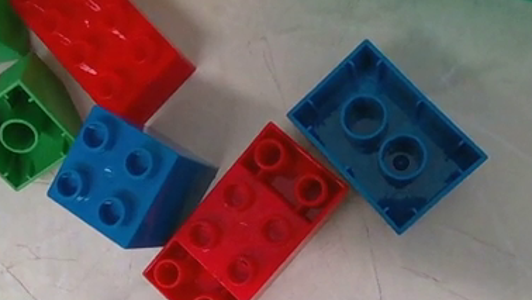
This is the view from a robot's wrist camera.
> After rotating the photo 90 degrees counterclockwise, is the green lego at (20, 121) lower or higher than the blue brick at (380, 131)?
lower
> If a vertical line swept across the image from right to left, which would it hit last: the blue brick at (380, 131) or the red lego at (276, 195)?
the red lego
> An arrow drawn on the photo from the green lego at (20, 121) to the red lego at (276, 195) points which way horizontally, right or left?
right
